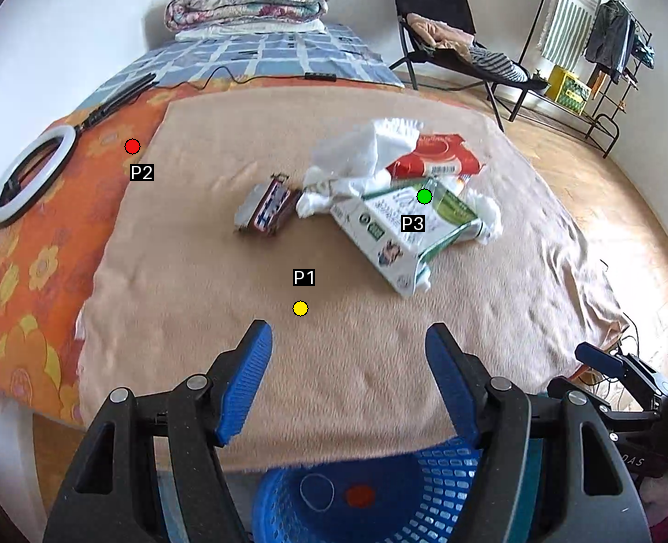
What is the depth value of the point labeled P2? around 32.6 centimetres
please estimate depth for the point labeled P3 around 24.9 centimetres
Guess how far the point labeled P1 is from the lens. around 22.1 centimetres
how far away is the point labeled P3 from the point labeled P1 around 15.1 centimetres
